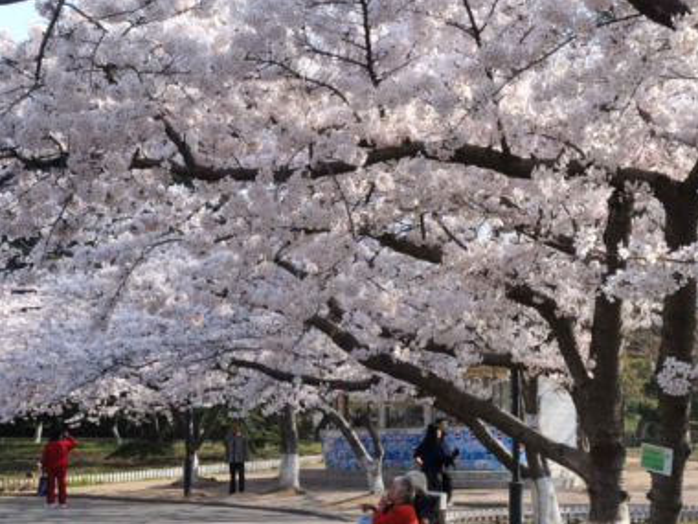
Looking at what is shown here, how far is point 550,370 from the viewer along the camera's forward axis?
1417cm

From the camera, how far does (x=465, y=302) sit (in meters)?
11.8

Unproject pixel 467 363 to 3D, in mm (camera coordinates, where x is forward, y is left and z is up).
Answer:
(12861, -1407, -1199)

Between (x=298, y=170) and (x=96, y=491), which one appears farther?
(x=96, y=491)

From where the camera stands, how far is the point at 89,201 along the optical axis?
9.06 meters

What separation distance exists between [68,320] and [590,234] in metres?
16.7

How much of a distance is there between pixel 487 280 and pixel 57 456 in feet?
45.8

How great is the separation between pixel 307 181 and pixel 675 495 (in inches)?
141

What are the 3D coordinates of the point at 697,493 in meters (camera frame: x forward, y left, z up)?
(25.62, -8.29, -5.51)

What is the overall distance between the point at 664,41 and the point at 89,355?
13.3 metres

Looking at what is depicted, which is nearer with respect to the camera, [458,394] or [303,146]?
[303,146]

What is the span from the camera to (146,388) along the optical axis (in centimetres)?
2473

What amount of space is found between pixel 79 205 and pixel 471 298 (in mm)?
4371

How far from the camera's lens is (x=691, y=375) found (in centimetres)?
674

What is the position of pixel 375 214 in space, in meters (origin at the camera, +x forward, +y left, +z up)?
(10.01, -0.25, 0.44)

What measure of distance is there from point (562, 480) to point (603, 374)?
20.4m

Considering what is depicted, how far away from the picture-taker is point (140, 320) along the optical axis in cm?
1891

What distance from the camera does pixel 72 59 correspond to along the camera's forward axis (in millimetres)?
8715

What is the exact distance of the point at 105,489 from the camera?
27870 mm

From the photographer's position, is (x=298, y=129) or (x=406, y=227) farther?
(x=406, y=227)

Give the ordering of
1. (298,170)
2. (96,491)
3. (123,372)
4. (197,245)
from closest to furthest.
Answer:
1. (298,170)
2. (197,245)
3. (123,372)
4. (96,491)

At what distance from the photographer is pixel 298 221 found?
8.85 metres

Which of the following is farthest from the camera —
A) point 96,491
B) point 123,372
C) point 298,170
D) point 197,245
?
point 96,491
